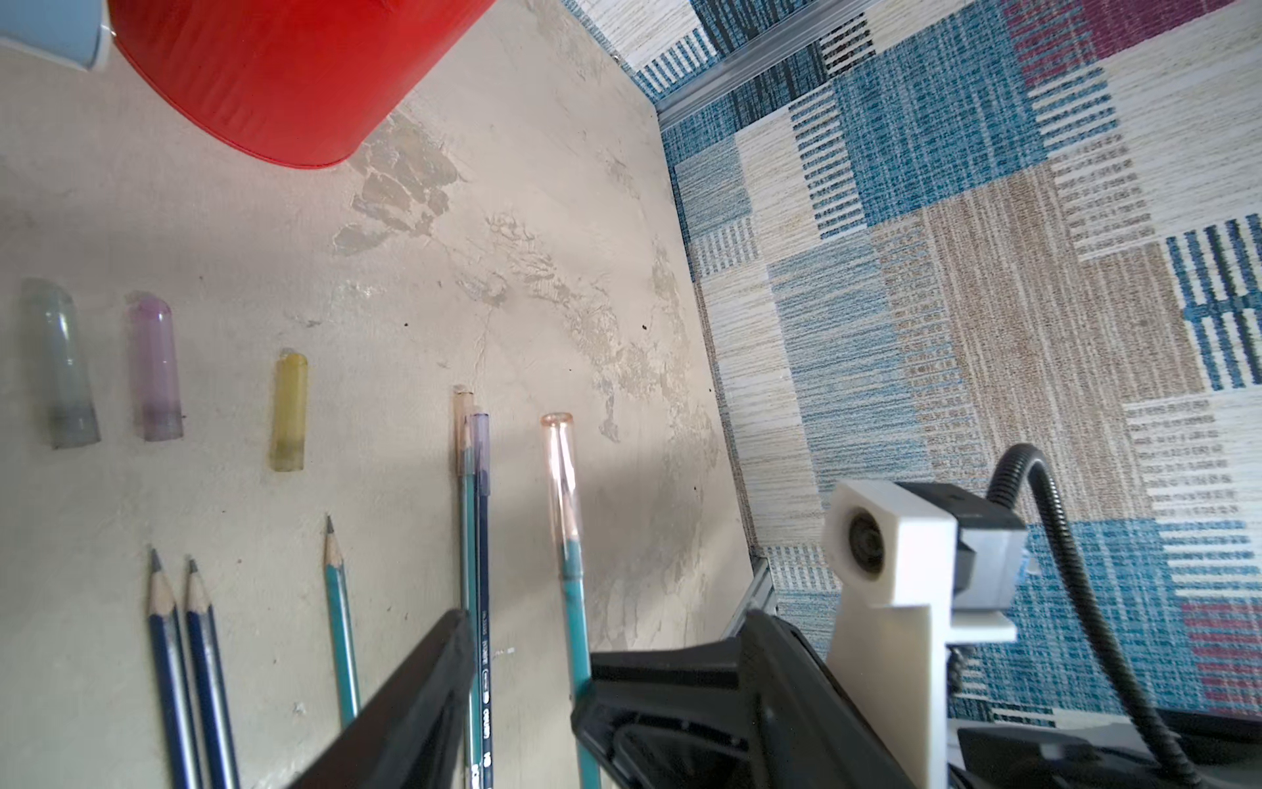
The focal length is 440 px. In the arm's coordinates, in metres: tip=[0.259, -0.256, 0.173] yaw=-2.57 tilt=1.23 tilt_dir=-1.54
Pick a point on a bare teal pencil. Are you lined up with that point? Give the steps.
Bare teal pencil: at (335, 571)
Where the gripper would land, going straight down: (281, 629)
Offset right in the picture ≈ 0.013 m
Offset up in the picture ≈ 0.022 m
Picture right, in the arm's axes = (cos(yaw), sin(yaw)) = (cos(-2.57), sin(-2.57)) = (-0.841, -0.541)
Picture up, in the arm's axes = (-sin(yaw), cos(yaw)) = (0.541, -0.841)
Move = offset right × picture right + offset up × picture up = 0.013 × (-0.841, -0.541) + 0.022 × (0.541, -0.841) = (0.001, -0.026) m
New position = tip + move = (0.259, -0.256) + (0.001, -0.026) = (0.260, -0.282) m
Distance to move = √(0.001² + (-0.026)²) = 0.026 m
Lined up (within 0.02 m)? 0.026 ≥ 0.02, so no
